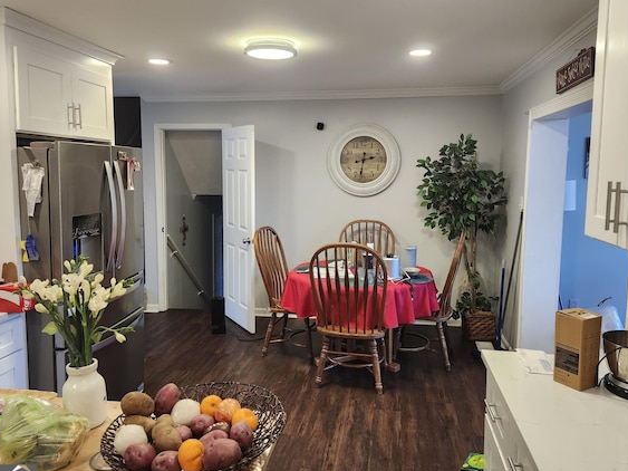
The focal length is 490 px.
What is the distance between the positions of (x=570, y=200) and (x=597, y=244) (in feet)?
1.85

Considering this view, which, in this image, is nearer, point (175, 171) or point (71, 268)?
point (71, 268)

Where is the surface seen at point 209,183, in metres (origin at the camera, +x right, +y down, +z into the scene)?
(-1.30, -0.64, 6.08)

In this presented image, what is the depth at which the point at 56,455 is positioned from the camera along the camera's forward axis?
3.90 ft

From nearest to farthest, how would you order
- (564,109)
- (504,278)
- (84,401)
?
(84,401) → (564,109) → (504,278)

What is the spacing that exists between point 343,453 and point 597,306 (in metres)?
2.65

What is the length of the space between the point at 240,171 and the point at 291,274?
126cm

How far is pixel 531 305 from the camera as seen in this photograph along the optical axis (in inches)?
145

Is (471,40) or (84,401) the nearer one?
(84,401)

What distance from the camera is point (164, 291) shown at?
5426 mm

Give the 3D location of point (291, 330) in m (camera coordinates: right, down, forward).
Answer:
(-0.22, 0.93, 4.85)

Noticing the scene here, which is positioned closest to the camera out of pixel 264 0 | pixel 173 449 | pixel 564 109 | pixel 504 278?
pixel 173 449

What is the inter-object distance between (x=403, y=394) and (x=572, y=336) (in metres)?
1.99

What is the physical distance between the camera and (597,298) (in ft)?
14.1

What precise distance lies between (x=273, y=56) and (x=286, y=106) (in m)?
1.92

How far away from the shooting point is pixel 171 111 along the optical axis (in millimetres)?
5232

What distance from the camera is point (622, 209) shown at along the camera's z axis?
1.47 metres

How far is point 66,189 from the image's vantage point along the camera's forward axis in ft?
8.47

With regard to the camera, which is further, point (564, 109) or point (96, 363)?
point (564, 109)

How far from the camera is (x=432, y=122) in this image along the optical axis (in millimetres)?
4872

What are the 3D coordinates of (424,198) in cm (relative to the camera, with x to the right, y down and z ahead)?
(104, -35, 464)

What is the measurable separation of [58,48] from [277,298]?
2483 mm

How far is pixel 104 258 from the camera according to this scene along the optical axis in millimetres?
2940
